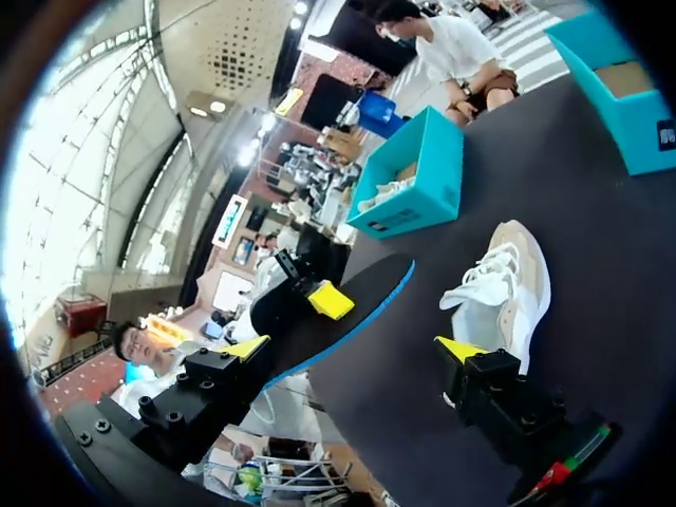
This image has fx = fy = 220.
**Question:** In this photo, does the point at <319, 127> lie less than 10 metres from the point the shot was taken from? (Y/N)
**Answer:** Y.

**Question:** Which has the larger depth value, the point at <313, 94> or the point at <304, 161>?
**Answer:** The point at <313, 94>.

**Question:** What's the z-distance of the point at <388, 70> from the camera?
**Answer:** 4.54 metres.

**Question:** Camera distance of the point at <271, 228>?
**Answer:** 6.42 metres.

